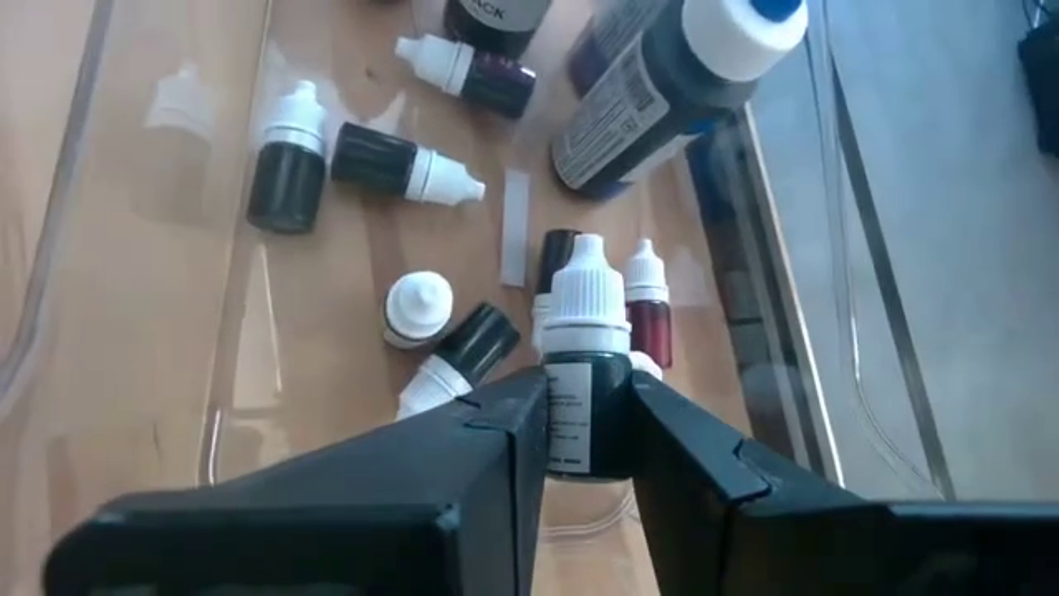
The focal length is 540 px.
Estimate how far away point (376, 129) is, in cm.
18.3
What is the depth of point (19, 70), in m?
0.149
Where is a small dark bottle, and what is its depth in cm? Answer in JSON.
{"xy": [292, 164], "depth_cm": 16.3}
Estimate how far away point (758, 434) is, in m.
0.215
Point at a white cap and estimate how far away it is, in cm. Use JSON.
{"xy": [740, 32], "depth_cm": 13.1}
